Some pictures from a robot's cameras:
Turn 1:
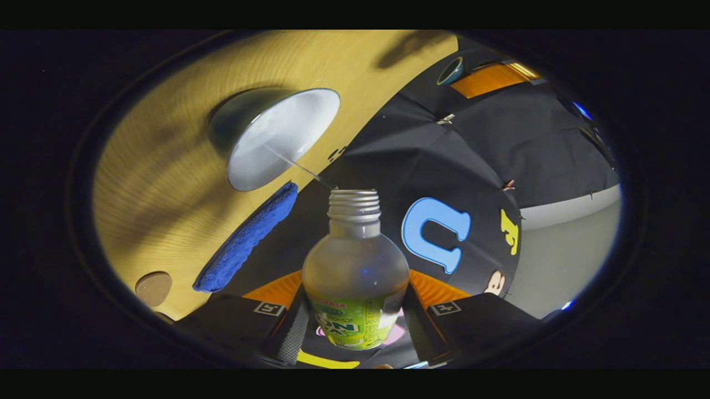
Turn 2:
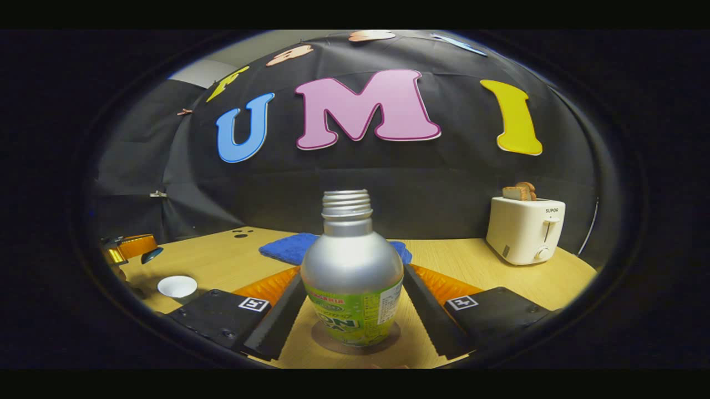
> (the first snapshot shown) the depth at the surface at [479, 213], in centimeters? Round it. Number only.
62
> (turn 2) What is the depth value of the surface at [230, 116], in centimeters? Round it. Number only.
51
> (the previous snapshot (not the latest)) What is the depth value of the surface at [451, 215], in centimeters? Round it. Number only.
62
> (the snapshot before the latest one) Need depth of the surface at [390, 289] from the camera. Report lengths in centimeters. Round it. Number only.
9
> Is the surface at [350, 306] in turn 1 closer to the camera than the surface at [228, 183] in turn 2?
Yes.
